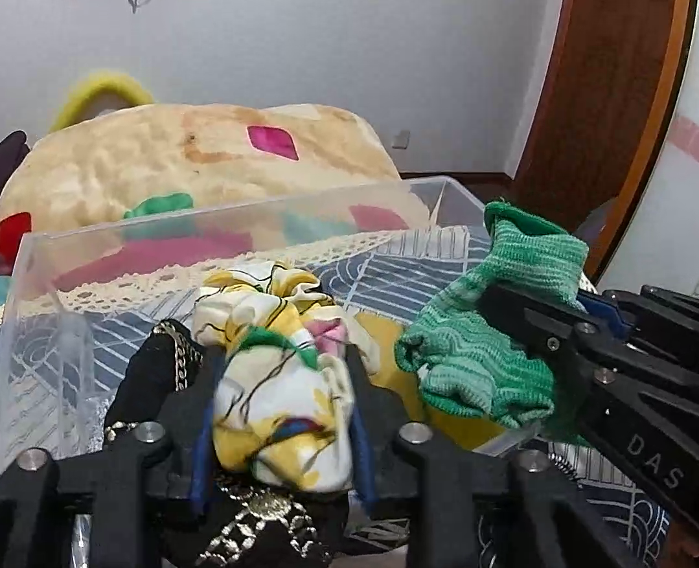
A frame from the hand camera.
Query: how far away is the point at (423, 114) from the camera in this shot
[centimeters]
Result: approx. 174.7 centimeters
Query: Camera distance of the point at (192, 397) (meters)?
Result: approx. 0.089 meters
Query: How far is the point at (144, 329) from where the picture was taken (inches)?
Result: approx. 8.3 inches
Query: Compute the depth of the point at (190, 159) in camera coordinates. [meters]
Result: approx. 0.540 meters
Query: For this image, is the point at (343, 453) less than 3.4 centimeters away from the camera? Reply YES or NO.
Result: NO
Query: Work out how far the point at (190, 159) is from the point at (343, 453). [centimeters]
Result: approx. 56.0 centimeters
